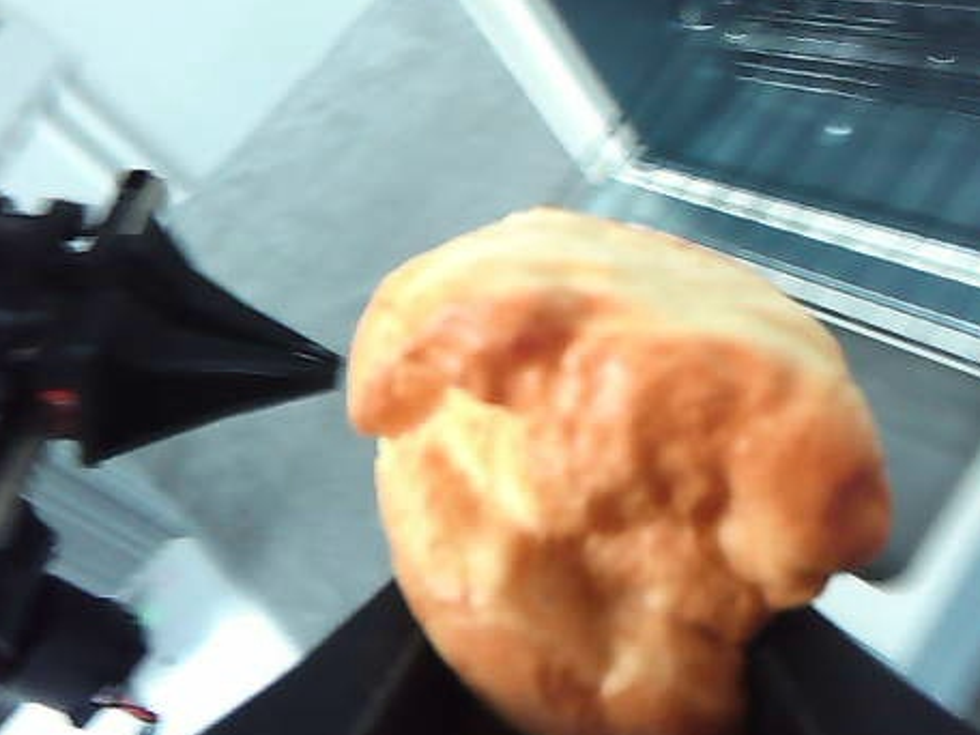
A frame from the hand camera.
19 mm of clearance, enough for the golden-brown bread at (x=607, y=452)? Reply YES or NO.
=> NO
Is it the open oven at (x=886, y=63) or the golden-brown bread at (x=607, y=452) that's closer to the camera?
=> golden-brown bread
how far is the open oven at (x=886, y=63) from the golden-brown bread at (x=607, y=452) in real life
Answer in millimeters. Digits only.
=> 447
